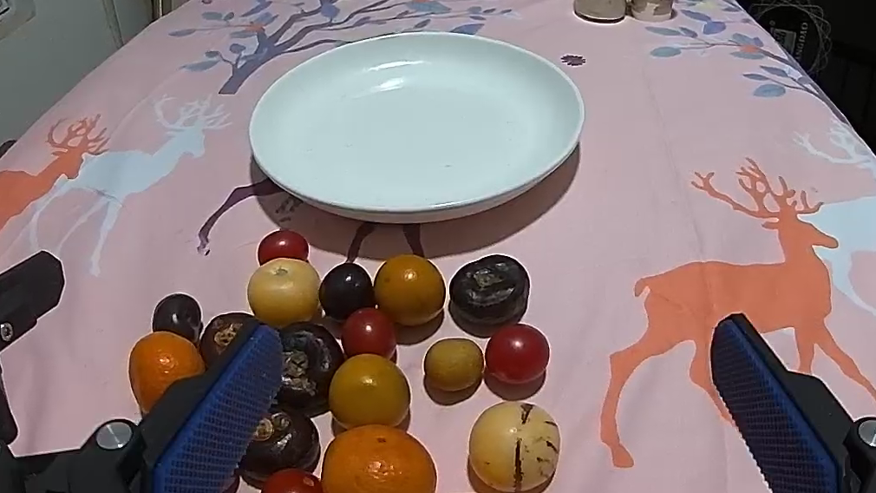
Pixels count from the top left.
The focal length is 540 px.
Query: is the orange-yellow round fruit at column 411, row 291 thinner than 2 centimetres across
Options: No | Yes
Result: No
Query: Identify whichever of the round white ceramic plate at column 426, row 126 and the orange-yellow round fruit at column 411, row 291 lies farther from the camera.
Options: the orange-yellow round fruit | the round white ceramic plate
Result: the round white ceramic plate
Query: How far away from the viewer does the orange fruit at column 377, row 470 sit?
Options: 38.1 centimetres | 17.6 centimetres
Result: 17.6 centimetres
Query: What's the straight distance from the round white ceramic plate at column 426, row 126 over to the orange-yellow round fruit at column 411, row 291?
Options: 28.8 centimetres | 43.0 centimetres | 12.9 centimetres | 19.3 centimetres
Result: 19.3 centimetres
